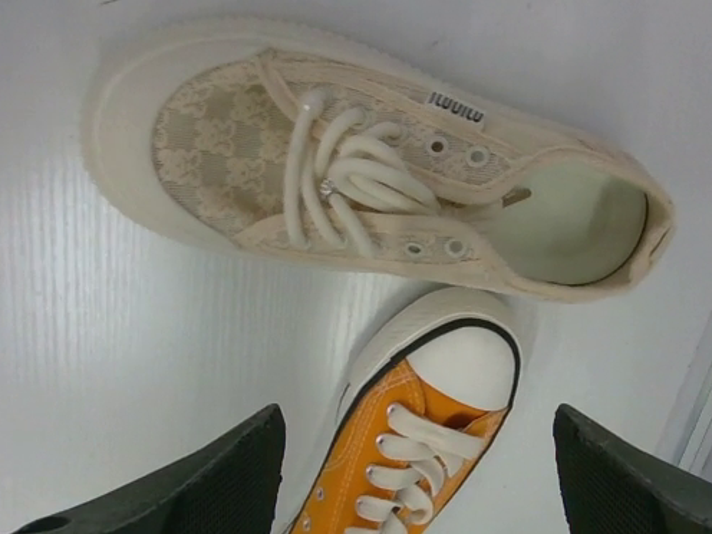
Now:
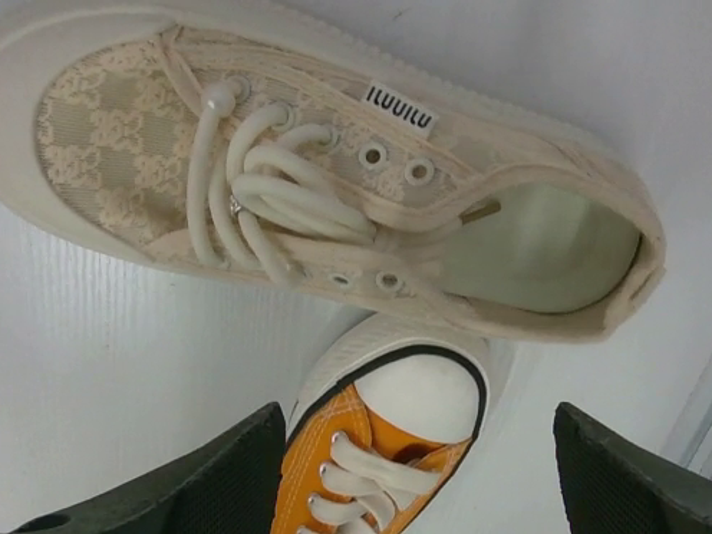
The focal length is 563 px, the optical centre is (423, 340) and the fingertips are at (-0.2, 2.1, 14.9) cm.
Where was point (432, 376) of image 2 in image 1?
[476, 347]
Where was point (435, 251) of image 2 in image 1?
[486, 227]
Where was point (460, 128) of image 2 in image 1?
[506, 122]
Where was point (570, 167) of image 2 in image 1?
[593, 152]
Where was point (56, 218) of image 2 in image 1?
[162, 214]
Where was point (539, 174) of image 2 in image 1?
[573, 155]
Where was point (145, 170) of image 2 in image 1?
[235, 170]
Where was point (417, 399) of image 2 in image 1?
[463, 369]
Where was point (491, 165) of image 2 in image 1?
[535, 149]
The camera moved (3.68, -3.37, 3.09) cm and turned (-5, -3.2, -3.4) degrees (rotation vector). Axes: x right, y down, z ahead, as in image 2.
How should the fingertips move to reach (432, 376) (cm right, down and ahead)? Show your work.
In image 1: (476, 347)
Lens distortion: small
With the camera's turn undone = (476, 347) rotated by (5, 3.2, 3.4) degrees = (509, 302)
Parallax in x = 509 - 432 = 77 px
Pixels from centre = 509 - 423 = 86 px
Depth = (focal length × move right - pixels from centre × move ahead) / parallax = (563 × 3.68 - 86 × 3.09) / 77 = (2071.84 - 265.74) / 77 = 1806.1 / 77 = 23.5 cm
Right of the camera = (x - centre x) × depth / focal length = (432 - 423) × 23.5 / 563 = 0.4 cm
Down from the camera = (y - centre y) × depth / focal length = (376 - 340) × 23.5 / 563 = 1.5 cm
Offset = (right, down, depth) - fingertips = (0.4, 1.5, 23.5) - (-0.2, 2.1, 14.9) = (0.6, -0.6, 8.6) cm
Between the fingers? no
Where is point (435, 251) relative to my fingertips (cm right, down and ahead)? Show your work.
In image 1: (486, 227)
Lens distortion: small
With the camera's turn undone = (486, 227) rotated by (5, 3.2, 3.4) degrees = (528, 179)
Parallax in x = 528 - 435 = 93 px
Pixels from centre = 528 - 423 = 105 px
Depth = (focal length × move right - pixels from centre × move ahead) / parallax = (563 × 3.68 - 105 × 3.09) / 93 = (2071.84 - 324.45) / 93 = 1747.39 / 93 = 18.8 cm
Right of the camera = (x - centre x) × depth / focal length = (435 - 423) × 18.8 / 563 = 0.4 cm
Down from the camera = (y - centre y) × depth / focal length = (251 - 340) × 18.8 / 563 = -3.0 cm
Offset = (right, down, depth) - fingertips = (0.4, -3.0, 18.8) - (-0.2, 2.1, 14.9) = (0.6, -5.1, 3.9) cm
Between the fingers? no
